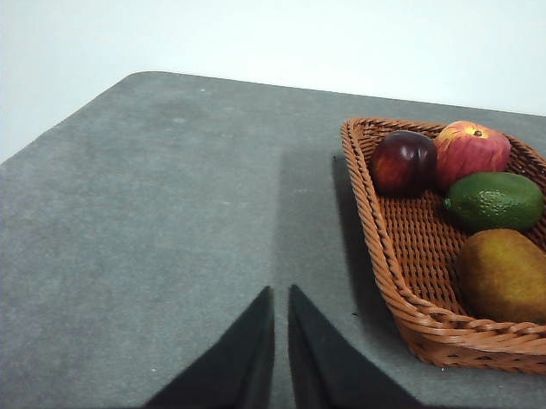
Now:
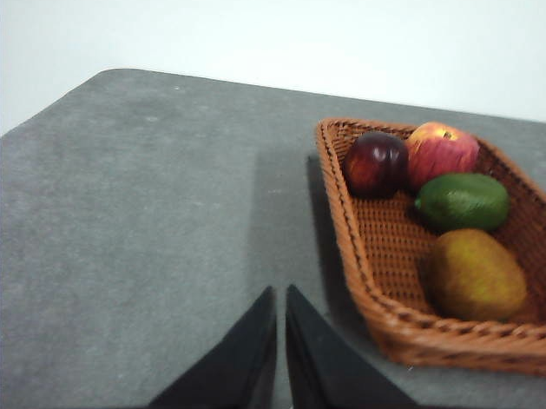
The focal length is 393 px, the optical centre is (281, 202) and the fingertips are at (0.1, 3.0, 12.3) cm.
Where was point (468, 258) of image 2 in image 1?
[502, 258]
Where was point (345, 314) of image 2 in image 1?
[375, 314]
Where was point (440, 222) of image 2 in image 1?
[471, 222]
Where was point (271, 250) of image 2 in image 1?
[298, 249]
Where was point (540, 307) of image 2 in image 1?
out of view
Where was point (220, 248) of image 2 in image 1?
[248, 247]
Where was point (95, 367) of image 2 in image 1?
[130, 361]
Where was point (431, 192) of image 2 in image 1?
[462, 191]
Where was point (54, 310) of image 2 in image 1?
[89, 305]
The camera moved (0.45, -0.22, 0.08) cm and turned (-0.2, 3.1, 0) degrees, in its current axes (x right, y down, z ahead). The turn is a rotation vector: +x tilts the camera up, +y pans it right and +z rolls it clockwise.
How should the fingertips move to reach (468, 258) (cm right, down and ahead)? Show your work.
Match in image 1: (502, 258)
Lens distortion: small
With the camera's turn undone = (502, 258) rotated by (0.2, -3.1, 0) degrees = (475, 255)
Shift in x = 475 − 468 = 7 px, too small to triangulate
Depth ≈ 26.3 cm
Right of the camera = (x − centre x) × depth / focal length = (468 − 281) × 26.3 / 393 = 12.5 cm
Down from the camera = (y − centre y) × depth / focal length = (258 − 202) × 26.3 / 393 = 3.7 cm
From the fingertips = (right, down, depth) − fingertips = (12.5, 3.7, 26.3) − (0.1, 3.0, 12.3) = (12.4, 0.7, 14.0) cm
Between the fingers? no
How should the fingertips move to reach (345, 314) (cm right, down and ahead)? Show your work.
Match in image 1: (375, 314)
Lens distortion: small
With the camera's turn undone = (375, 314) rotated by (0.2, -3.1, 0) degrees = (353, 311)
Shift in x = 353 − 345 = 8 px, too small to triangulate
Depth ≈ 28.0 cm
Right of the camera = (x − centre x) × depth / focal length = (345 − 281) × 28.0 / 393 = 4.6 cm
Down from the camera = (y − centre y) × depth / focal length = (314 − 202) × 28.0 / 393 = 8.0 cm
From the fingertips = (right, down, depth) − fingertips = (4.6, 8.0, 28.0) − (0.1, 3.0, 12.3) = (4.5, 5.0, 15.7) cm
Between the fingers? no
